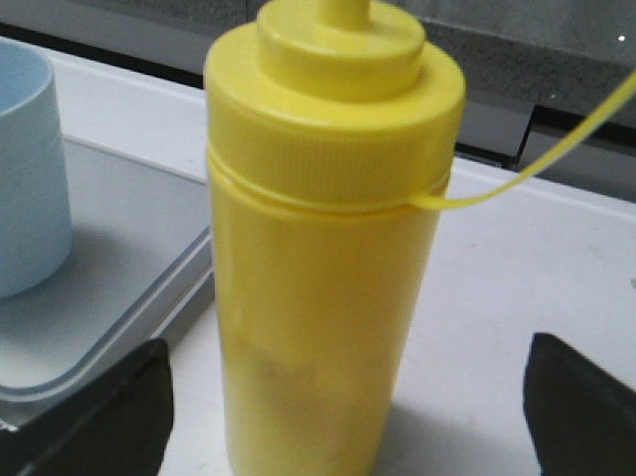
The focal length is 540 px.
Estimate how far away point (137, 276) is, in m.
0.240
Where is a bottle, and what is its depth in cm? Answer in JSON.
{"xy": [336, 106], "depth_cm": 10.8}
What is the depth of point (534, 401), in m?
0.113
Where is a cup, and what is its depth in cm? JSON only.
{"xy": [35, 216], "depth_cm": 20.7}
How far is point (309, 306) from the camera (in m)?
0.133
